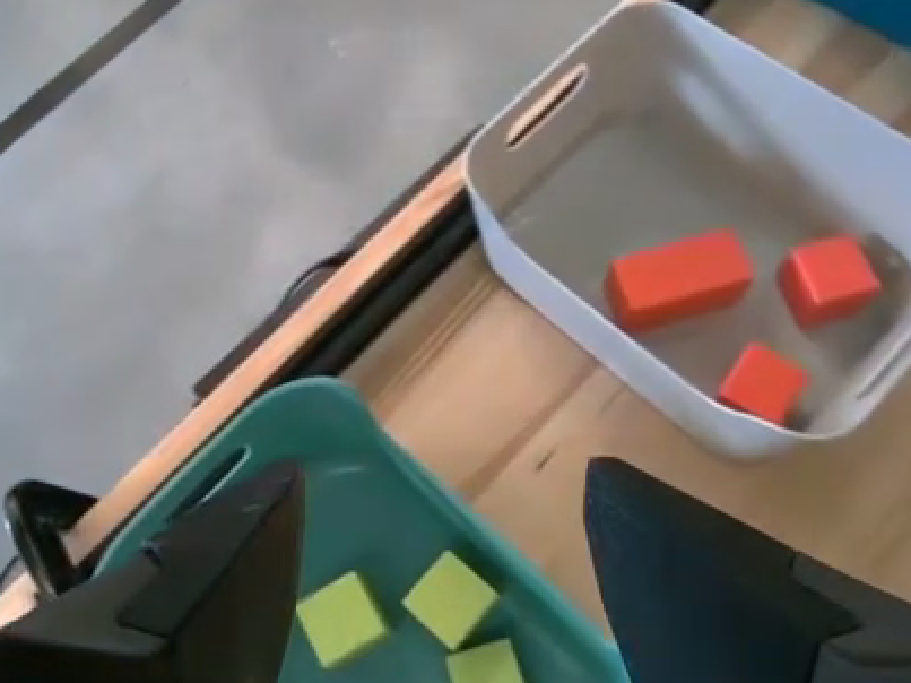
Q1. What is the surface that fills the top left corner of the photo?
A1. A gray floor

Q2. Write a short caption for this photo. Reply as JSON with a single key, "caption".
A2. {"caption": "A robot gripper above a wooden table with two bins of colored blocks"}

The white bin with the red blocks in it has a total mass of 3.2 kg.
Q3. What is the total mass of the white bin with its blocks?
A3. The white bin and its blocks have a total mass of 3.2 kg.

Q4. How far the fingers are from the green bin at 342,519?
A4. About 25 cm

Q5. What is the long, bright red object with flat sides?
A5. A rectangular block

